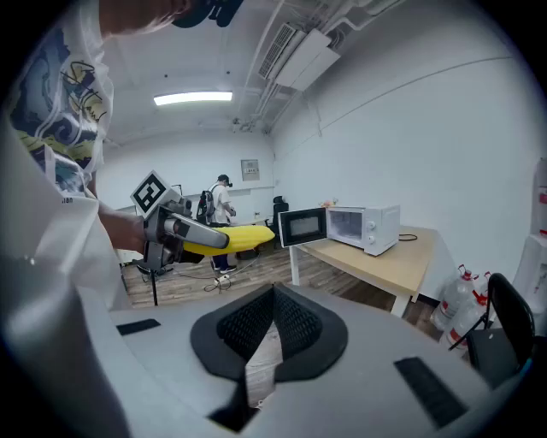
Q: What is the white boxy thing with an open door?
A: It is a microwave oven.
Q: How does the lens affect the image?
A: The wide fisheye lens bends straight lines and leaves the corners dark.
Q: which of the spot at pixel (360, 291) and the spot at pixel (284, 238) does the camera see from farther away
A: the spot at pixel (360, 291)
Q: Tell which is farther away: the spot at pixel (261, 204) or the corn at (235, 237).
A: the spot at pixel (261, 204)
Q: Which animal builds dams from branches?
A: The beaver
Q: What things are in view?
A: Microwave, table, toy-like yellow corn, grippers, two people, black chair, plastic jugs, ceiling light
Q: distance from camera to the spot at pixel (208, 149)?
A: approx. 267 cm
